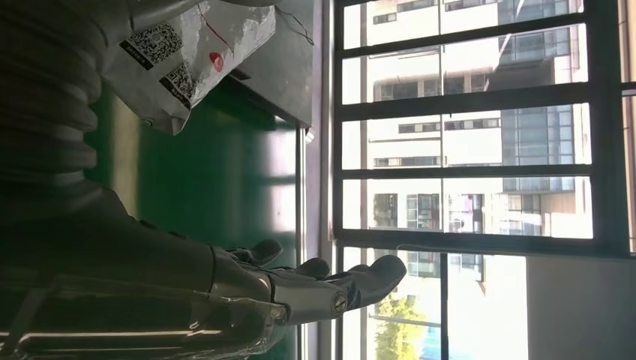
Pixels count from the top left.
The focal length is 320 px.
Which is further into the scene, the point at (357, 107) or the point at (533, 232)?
The point at (357, 107).
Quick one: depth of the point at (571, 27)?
2.15m.
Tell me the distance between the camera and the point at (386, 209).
2.62m.
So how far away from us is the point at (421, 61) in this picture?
2.55m.
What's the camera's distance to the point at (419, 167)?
2.55m.
